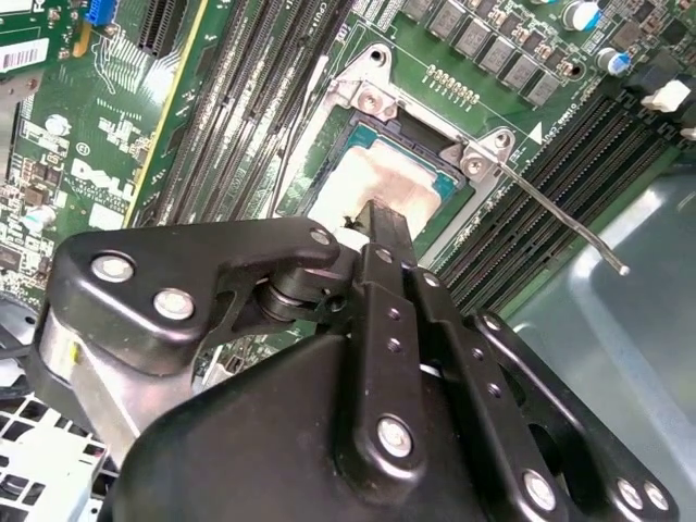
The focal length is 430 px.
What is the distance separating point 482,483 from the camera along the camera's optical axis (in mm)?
69

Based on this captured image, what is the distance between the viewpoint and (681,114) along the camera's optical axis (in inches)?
5.50

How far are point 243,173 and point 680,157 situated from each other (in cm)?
16.9

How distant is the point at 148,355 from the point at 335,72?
0.392ft

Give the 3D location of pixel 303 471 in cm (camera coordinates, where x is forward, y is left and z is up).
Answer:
(5.8, 0.6, -2.9)

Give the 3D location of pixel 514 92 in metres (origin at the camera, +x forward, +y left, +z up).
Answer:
(0.153, -0.060, 0.059)

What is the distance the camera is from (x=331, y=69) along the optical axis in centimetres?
15.0

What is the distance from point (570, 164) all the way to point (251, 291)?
130 mm

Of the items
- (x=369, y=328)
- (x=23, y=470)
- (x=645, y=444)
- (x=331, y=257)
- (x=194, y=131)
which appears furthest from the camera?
(x=23, y=470)

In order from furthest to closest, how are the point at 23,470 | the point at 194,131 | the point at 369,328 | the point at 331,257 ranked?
the point at 23,470
the point at 194,131
the point at 331,257
the point at 369,328

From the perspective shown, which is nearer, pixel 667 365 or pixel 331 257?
pixel 331 257

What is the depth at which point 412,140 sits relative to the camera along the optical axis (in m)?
0.16

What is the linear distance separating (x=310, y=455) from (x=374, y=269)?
0.190ft

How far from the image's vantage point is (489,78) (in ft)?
0.49

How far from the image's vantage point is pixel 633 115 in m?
0.15

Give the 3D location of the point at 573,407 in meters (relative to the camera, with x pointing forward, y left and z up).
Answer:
(0.099, -0.053, -0.035)

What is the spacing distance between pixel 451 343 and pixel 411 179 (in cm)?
8.5

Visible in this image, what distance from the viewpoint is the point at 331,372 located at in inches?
3.07

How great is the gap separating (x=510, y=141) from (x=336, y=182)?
0.07 metres

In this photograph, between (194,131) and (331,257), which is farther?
(194,131)

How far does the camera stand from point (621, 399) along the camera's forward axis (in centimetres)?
14.6

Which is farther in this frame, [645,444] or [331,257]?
[645,444]

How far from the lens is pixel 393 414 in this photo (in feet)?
0.21
